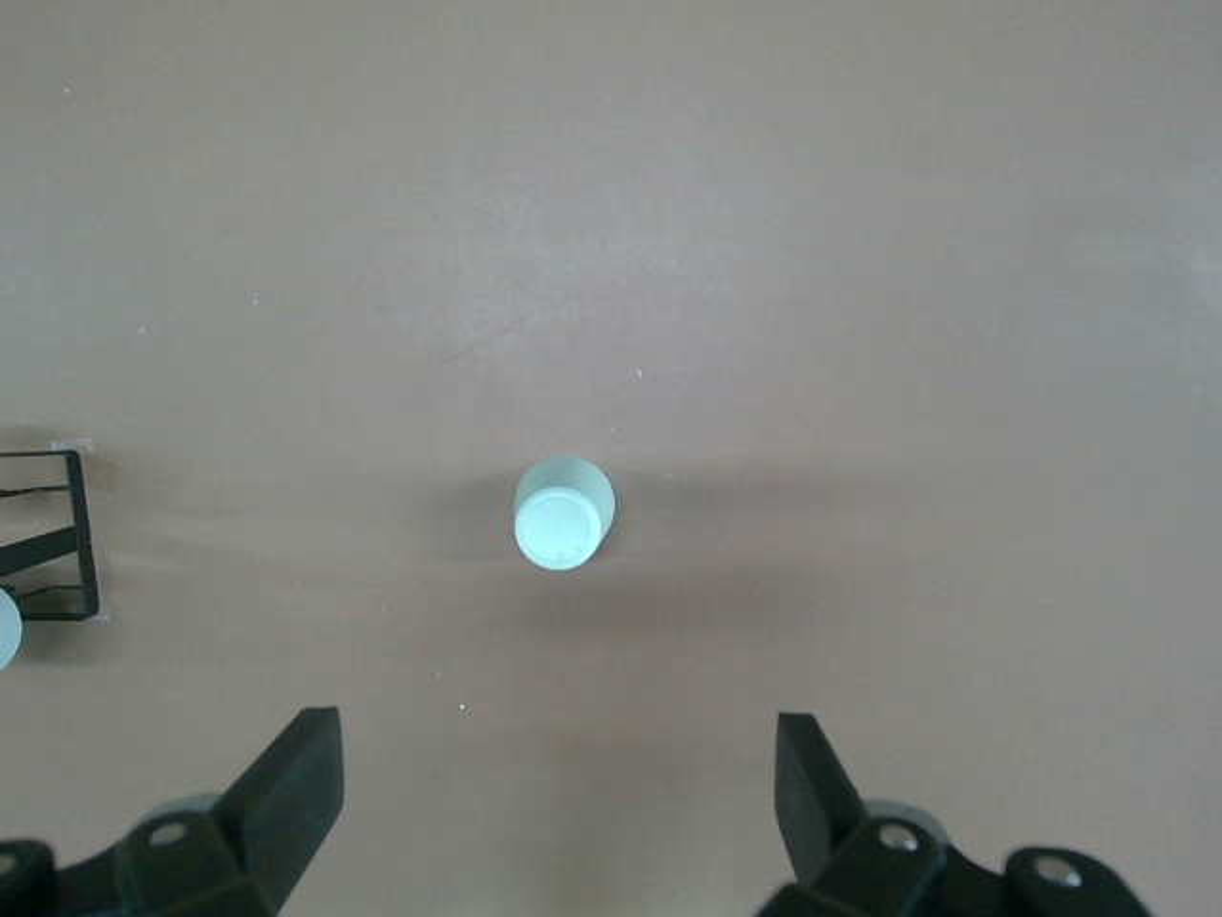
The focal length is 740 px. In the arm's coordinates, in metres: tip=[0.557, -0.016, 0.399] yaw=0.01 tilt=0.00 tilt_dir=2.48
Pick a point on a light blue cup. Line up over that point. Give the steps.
Light blue cup: pixel (566, 497)
Spot straight below the gripper: (596, 490)
Gap right in the picture ~ -0.019 m
Gap up in the picture ~ 0.001 m
Picture right, in the arm's axes = (cos(yaw), sin(yaw)) = (cos(0.01), sin(0.01)) = (1.000, 0.010)
Picture up, in the arm's axes = (-sin(yaw), cos(yaw)) = (-0.010, 1.000)
Move = gap right * picture right + gap up * picture up = -0.019 * (1.000, 0.010) + 0.001 * (-0.010, 1.000) = (-0.019, 0.001) m
Target = tip + move = (0.557, -0.016) + (-0.019, 0.001) = (0.538, -0.015) m
Distance to move = sqrt((-0.019)**2 + 0.001**2) = 0.019 m
Lined up before moving (within 0.02 m)? 0.019 < 0.02, so yes
